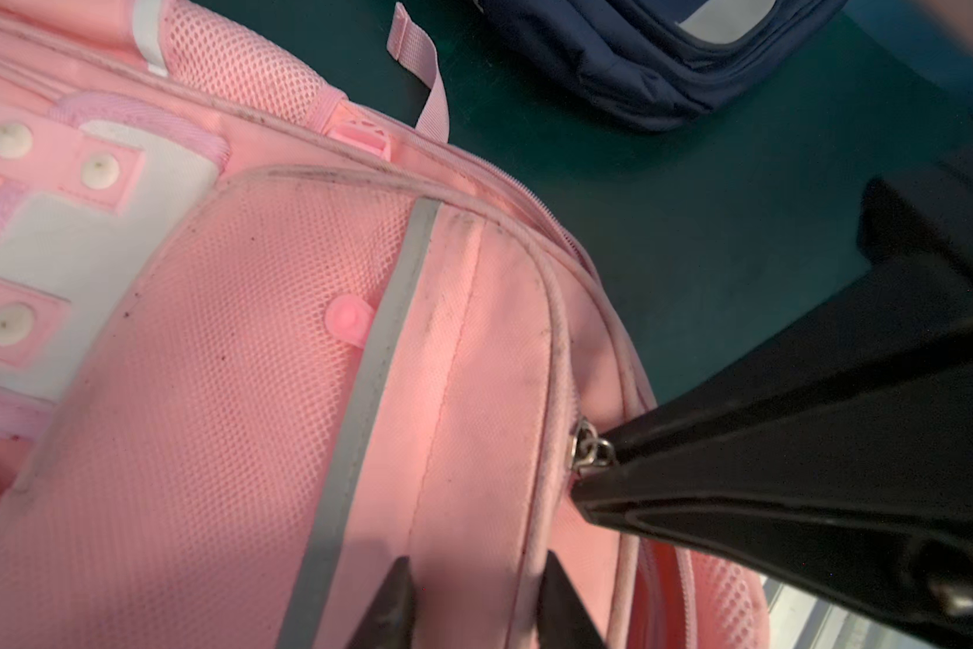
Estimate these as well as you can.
Q1. What move in the gripper's own frame would carry the fingertips to the backpack at x=277, y=351?
Options: 5 centimetres to the right; 3 centimetres down; 3 centimetres forward | 5 centimetres to the left; 3 centimetres down; 3 centimetres forward | 5 centimetres to the left; 3 centimetres up; 3 centimetres forward | 5 centimetres to the right; 3 centimetres up; 3 centimetres forward
A1. 5 centimetres to the left; 3 centimetres up; 3 centimetres forward

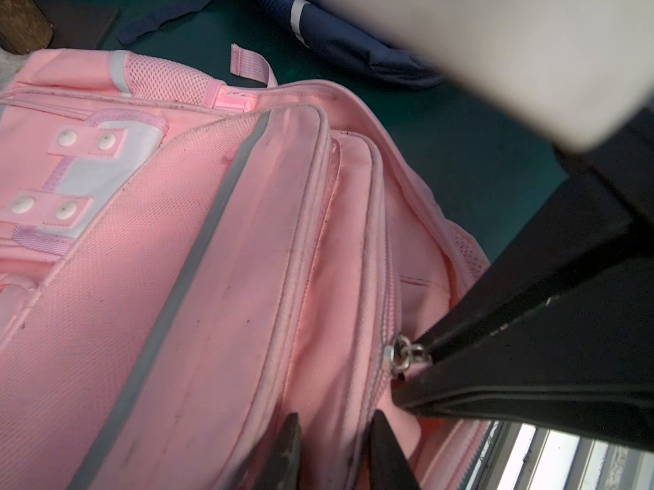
Q2. What move in the gripper's own frame would carry the fingertips to the backpack at x=189, y=245?
Options: 7 centimetres to the left; 2 centimetres up; 6 centimetres forward | 7 centimetres to the left; 2 centimetres down; 6 centimetres forward | 7 centimetres to the right; 2 centimetres down; 6 centimetres forward | 7 centimetres to the right; 2 centimetres up; 6 centimetres forward
A2. 7 centimetres to the left; 2 centimetres up; 6 centimetres forward

